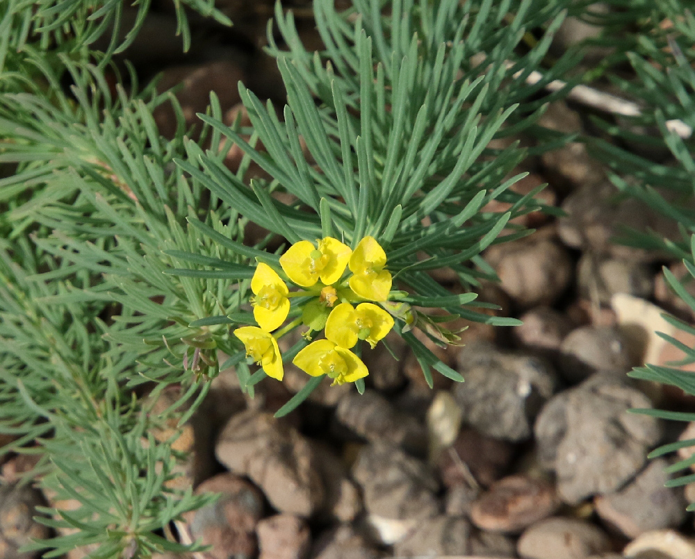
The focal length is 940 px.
Taking the spot at x=208, y=265 as the reference, the spot at x=65, y=323 is farther away by 6.5 cm.
From the viewpoint of this photo, the yellow flower cluster at x=322, y=306 is 15.4 cm away.
Looking through the camera, the spot at x=297, y=176 is about 16.1 cm away.
The camera sees the spot at x=119, y=226 at a depth of 19.7 cm.
